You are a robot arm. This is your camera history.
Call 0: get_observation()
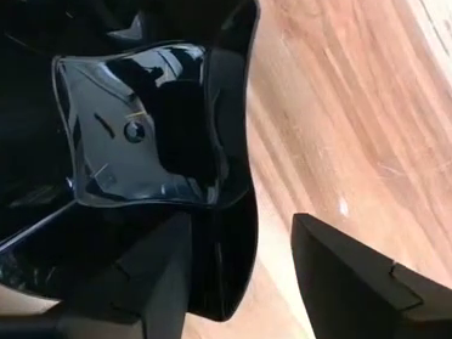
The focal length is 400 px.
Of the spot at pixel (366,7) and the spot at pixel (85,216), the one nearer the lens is the spot at pixel (366,7).
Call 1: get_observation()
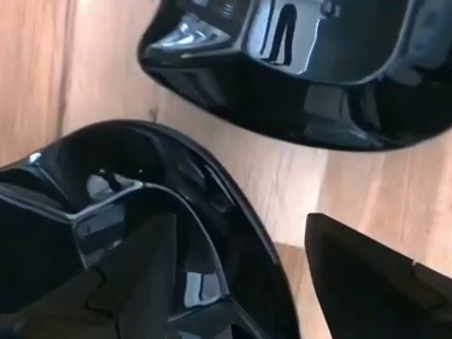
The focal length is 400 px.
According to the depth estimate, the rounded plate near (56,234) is 5 inches from the camera.
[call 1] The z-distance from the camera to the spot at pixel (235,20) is 4 inches.
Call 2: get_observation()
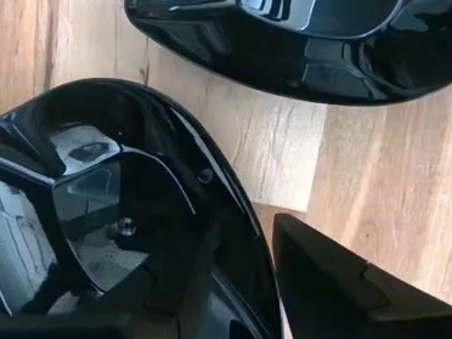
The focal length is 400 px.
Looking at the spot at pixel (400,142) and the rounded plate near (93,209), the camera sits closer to the rounded plate near (93,209).
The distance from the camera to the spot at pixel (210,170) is 4 inches.
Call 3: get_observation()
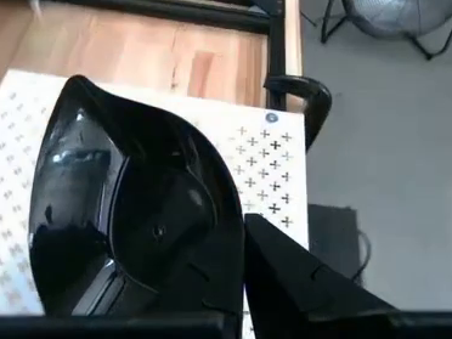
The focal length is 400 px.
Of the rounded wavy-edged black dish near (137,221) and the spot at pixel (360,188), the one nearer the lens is the rounded wavy-edged black dish near (137,221).
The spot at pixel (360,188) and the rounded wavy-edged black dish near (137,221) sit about 58 inches from each other.
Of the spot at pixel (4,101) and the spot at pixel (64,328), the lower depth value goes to the spot at pixel (64,328).
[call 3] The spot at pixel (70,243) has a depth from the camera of 5 inches.
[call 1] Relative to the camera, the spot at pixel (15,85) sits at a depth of 5 inches.
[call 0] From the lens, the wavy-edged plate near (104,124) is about 5 inches away.
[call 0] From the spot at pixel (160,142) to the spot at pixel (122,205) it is 1 inch.
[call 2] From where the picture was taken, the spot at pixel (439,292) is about 5 inches away.
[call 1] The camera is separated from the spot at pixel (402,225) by 5 inches.
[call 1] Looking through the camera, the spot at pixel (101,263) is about 3 inches away.
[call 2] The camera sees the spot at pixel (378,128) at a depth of 5 inches.
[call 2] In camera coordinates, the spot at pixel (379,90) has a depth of 4 inches.
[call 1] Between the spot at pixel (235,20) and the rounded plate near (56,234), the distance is 3 inches.
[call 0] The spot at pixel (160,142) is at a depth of 5 inches.
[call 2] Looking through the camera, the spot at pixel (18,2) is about 5 inches away.
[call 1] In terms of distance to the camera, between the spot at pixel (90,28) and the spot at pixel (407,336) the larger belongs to the spot at pixel (90,28).
